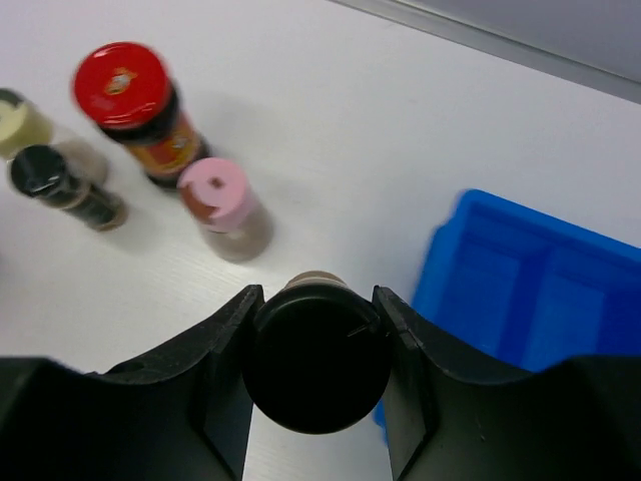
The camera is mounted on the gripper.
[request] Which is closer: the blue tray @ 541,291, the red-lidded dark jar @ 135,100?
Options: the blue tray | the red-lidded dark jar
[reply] the red-lidded dark jar
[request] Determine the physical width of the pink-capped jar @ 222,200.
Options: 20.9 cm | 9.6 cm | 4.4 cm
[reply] 4.4 cm
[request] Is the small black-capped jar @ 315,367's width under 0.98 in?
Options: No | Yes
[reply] No
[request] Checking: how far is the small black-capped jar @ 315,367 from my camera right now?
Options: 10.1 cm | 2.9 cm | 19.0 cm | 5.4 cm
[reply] 10.1 cm
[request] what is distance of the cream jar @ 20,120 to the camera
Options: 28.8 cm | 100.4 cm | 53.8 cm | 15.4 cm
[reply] 28.8 cm
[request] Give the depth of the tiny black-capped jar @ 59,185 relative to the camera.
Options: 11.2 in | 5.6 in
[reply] 11.2 in
